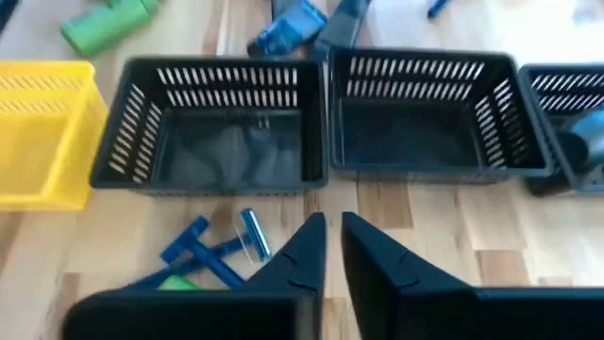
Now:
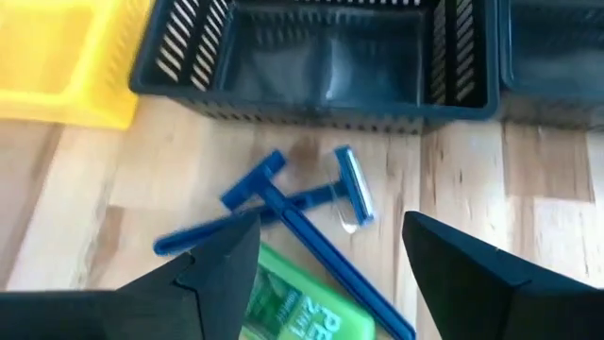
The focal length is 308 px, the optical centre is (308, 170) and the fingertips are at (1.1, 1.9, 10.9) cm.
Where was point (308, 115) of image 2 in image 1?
[222, 191]
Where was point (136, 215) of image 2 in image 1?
[90, 277]
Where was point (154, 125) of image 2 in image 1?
[104, 204]
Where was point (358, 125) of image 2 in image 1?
[257, 194]
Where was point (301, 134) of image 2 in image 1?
[219, 202]
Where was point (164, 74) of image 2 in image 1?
[114, 170]
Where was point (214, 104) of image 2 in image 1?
[154, 190]
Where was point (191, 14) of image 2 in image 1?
[133, 126]
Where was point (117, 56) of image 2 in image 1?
[73, 156]
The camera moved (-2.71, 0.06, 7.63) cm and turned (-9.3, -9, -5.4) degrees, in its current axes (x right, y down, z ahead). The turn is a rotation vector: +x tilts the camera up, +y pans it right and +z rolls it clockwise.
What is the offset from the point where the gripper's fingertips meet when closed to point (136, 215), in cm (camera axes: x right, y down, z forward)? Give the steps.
Match in image 1: (90, 277)
Lens distortion: small, but the shift is too small to rely on once the turn is undone
Estimated depth: about 16.8 cm
Right of the camera = (x - centre x) * depth / focal length = (136 - 308) * 16.8 / 308 = -9.4 cm
Down from the camera = (y - centre y) * depth / focal length = (215 - 170) * 16.8 / 308 = 2.5 cm
Offset = (right, down, depth) - fingertips = (-9.4, 2.5, 16.8) - (1.1, 1.9, 10.9) = (-10.5, 0.6, 5.9) cm
Would the fingertips close on that exact spot? no
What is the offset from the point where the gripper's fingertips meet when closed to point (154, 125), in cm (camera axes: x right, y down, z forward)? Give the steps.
Match in image 1: (104, 204)
Lens distortion: small, but the shift is too small to rely on once the turn is undone
Estimated depth: about 18.4 cm
Right of the camera = (x - centre x) * depth / focal length = (154 - 308) * 18.4 / 308 = -9.2 cm
Down from the camera = (y - centre y) * depth / focal length = (125 - 170) * 18.4 / 308 = -2.7 cm
Offset = (right, down, depth) - fingertips = (-9.2, -2.7, 18.4) - (1.1, 1.9, 10.9) = (-10.3, -4.6, 7.5) cm
Would the fingertips close on that exact spot? no
